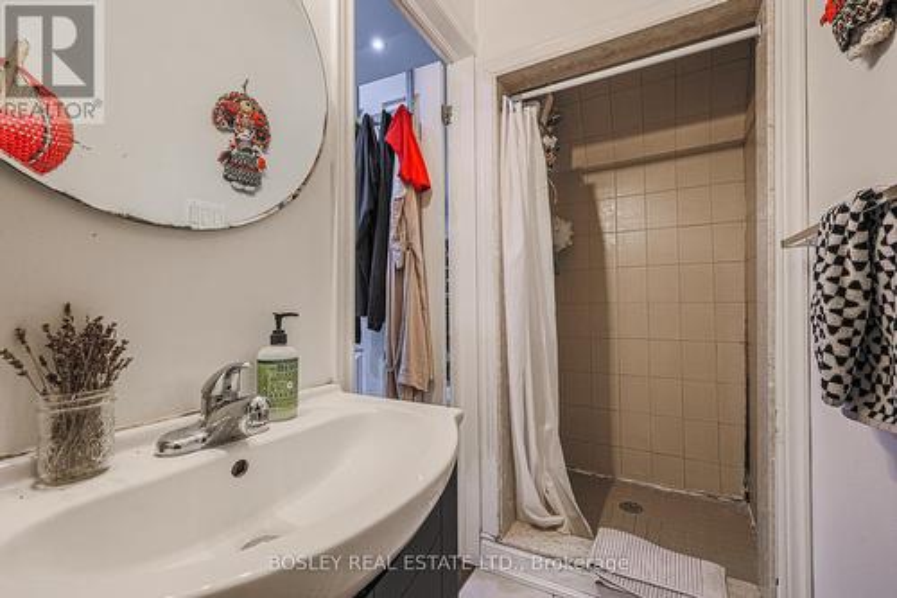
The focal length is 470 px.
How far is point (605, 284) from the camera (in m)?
2.281
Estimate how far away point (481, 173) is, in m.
1.621
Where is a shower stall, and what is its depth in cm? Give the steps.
Position in the image: (662, 309)
Edges: (662, 546), (668, 61)
Span in the image = √((668 - 662)² + (546 - 61)²) = 485 px
Physical span ≈ 216.3 cm
Depth = focal length × physical span / span in the image = 470 × 216.3 / 485 = 209.6 cm
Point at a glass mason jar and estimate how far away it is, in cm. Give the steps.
Position in the image: (74, 435)
Edges: (52, 483), (95, 390)
Span in the image = √((95 - 52)² + (483 - 390)²) = 102 px
Physical span ≈ 14.1 cm
Depth = focal length × physical span / span in the image = 470 × 14.1 / 102 = 65.0 cm
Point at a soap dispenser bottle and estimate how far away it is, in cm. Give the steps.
Position in the image: (280, 372)
Edges: (277, 313), (280, 421)
Span in the image = √((280 - 277)² + (421 - 313)²) = 108 px
Physical span ≈ 20.1 cm
Depth = focal length × physical span / span in the image = 470 × 20.1 / 108 = 87.5 cm
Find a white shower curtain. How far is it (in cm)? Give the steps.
Position in the image: (533, 325)
Edges: (515, 103), (548, 527)
Span in the image = √((548 - 515)² + (527 - 103)²) = 425 px
Physical span ≈ 151.2 cm
Depth = focal length × physical span / span in the image = 470 × 151.2 / 425 = 167.2 cm
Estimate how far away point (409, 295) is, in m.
1.588
